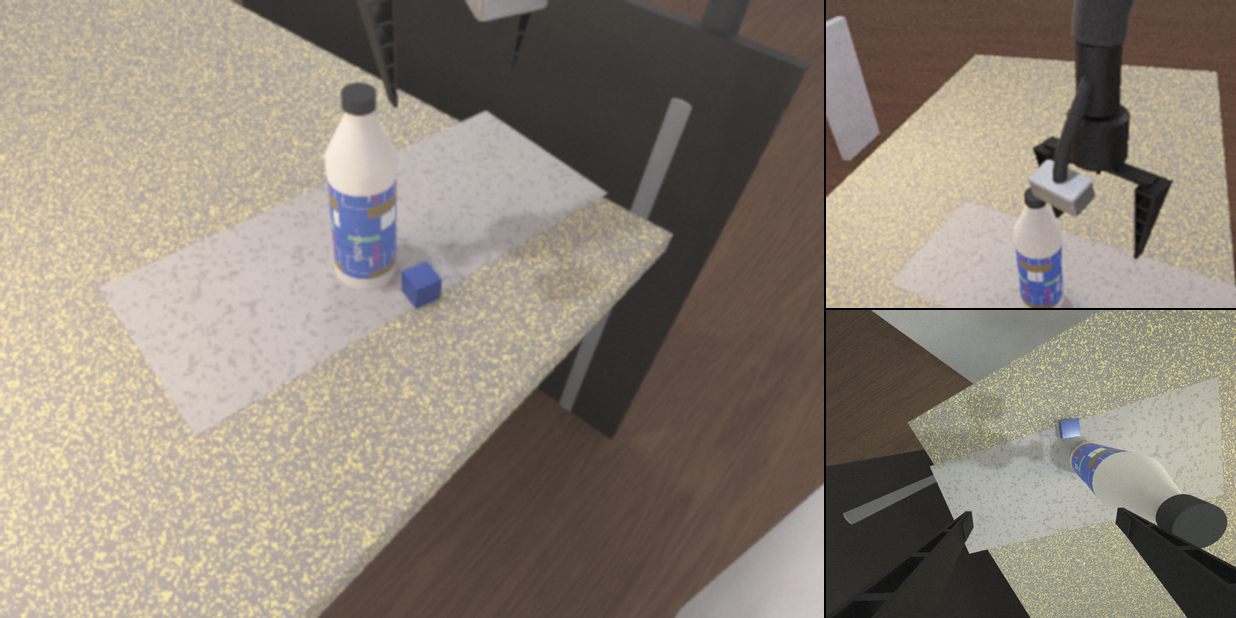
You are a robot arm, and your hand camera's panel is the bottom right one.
Aiming the tool tip at the block seen at (x=1069, y=428) without moving forward requires 56 millimetres to the right and 61 millimetres up.
Along the tool axis, the block seen at (x=1069, y=428) sits beyond the tool tip by 159 millimetres.
